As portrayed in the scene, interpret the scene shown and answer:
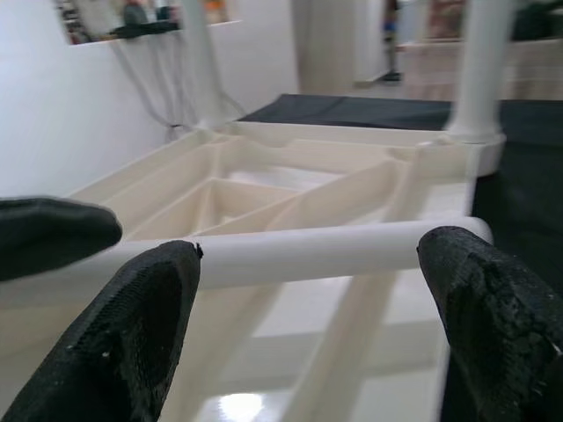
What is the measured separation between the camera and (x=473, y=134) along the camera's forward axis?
0.340 m

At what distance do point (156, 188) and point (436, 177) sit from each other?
0.282 m

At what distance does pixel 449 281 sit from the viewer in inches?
3.25

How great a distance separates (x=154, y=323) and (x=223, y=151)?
1.176 ft

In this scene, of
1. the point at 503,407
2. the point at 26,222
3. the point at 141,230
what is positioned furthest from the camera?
the point at 141,230

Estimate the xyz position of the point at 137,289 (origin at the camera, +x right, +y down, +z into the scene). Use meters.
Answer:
(-0.028, 0.016, 0.070)

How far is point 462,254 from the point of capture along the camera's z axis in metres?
0.079

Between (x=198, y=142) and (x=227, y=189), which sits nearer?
(x=227, y=189)

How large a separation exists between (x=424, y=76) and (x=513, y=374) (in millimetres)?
1228

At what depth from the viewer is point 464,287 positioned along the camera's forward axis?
2.99 inches

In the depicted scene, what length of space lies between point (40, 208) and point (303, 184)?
273 mm

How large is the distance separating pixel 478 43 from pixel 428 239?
0.962 feet

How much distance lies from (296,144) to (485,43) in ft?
0.638

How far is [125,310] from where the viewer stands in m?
0.065

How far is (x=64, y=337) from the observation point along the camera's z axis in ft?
0.199

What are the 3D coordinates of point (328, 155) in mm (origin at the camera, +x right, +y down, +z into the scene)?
(51, -54, 376)

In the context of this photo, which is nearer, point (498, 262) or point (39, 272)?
point (498, 262)

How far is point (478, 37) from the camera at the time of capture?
310mm

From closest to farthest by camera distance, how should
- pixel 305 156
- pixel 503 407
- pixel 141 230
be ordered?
pixel 503 407 → pixel 141 230 → pixel 305 156

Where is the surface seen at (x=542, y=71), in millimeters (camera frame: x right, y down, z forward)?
(709, -367, 969)

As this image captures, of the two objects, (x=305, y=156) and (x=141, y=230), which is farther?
(x=305, y=156)

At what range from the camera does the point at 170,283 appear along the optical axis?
8.0 centimetres

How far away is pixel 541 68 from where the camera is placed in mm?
967
